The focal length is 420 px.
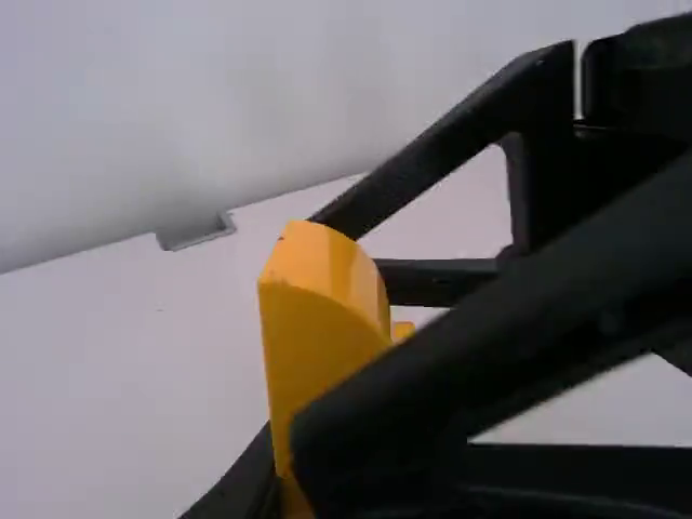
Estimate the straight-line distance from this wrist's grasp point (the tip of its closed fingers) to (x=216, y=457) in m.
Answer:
0.198

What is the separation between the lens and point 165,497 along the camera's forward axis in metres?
0.236

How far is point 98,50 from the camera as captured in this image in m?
0.281

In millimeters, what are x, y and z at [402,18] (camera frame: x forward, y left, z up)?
(392, -44, 229)

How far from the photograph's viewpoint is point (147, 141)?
1.113 ft

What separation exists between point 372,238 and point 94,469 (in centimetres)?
27.3

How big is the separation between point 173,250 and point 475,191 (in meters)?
0.324

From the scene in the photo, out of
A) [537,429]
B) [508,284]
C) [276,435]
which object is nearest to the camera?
[508,284]

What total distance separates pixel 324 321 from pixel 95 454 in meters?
0.260

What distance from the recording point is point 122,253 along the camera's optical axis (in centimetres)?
35.2

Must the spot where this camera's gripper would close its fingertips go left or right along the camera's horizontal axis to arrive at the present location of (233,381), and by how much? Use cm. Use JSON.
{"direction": "left", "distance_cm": 8.4}

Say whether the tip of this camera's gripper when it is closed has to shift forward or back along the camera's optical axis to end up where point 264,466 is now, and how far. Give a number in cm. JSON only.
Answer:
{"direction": "back", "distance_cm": 3.2}

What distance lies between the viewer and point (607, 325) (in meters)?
0.038

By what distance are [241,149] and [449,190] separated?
228mm

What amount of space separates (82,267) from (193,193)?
0.113 meters

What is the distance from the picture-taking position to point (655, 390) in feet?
1.078

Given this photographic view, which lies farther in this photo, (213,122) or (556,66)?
(213,122)

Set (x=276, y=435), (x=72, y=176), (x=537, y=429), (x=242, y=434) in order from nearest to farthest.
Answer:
(x=276, y=435) < (x=242, y=434) < (x=537, y=429) < (x=72, y=176)

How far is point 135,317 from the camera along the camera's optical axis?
0.312 m

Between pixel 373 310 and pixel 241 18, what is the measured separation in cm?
33.0

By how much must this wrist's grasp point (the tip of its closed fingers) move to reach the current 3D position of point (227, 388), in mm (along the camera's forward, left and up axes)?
(189, 87, -50)

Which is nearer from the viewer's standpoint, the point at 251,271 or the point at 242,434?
the point at 242,434

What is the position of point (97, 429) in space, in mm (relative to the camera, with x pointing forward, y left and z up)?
(255, 157, -101)

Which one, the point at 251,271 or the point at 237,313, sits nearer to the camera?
the point at 237,313

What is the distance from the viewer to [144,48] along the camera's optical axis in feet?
0.964

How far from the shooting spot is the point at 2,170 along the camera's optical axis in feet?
0.975

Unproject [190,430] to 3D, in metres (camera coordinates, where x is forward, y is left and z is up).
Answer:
(0.262, 0.103, -0.104)
